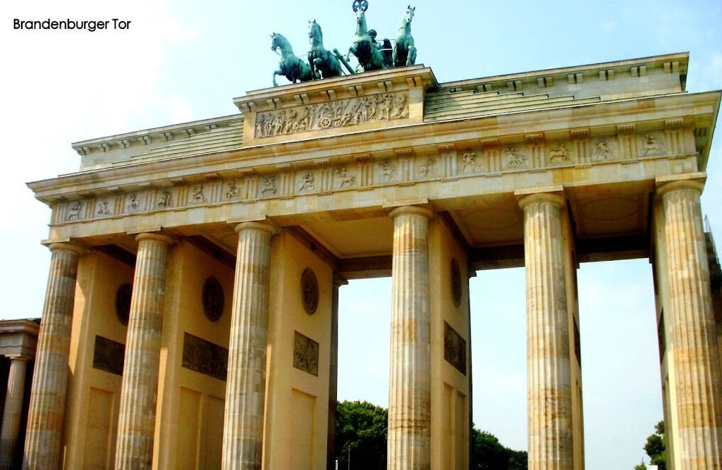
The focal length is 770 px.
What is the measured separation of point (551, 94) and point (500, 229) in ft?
19.6

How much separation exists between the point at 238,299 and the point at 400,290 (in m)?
5.61

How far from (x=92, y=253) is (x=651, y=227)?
20.7m

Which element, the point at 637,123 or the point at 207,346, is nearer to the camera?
the point at 637,123

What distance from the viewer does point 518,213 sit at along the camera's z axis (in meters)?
26.9

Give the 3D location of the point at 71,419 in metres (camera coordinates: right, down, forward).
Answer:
(-10.39, 6.63, 27.62)

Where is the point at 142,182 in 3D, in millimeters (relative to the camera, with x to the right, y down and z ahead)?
(-7877, -1883, 27766)

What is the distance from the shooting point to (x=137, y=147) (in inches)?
1188

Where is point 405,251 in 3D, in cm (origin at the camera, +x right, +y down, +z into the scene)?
(140, 53, 2398)

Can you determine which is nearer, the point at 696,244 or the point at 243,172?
the point at 696,244

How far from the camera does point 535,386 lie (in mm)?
21375

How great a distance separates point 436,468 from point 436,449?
55 centimetres

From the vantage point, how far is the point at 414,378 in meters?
22.6

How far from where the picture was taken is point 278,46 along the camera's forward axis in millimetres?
28688

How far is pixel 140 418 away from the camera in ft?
84.4

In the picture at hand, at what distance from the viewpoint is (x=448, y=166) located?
24391mm

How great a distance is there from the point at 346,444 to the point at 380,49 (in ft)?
171

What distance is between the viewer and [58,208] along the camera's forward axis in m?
29.6

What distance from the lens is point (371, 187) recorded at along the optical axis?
25016 mm

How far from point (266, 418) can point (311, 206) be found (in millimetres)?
7056
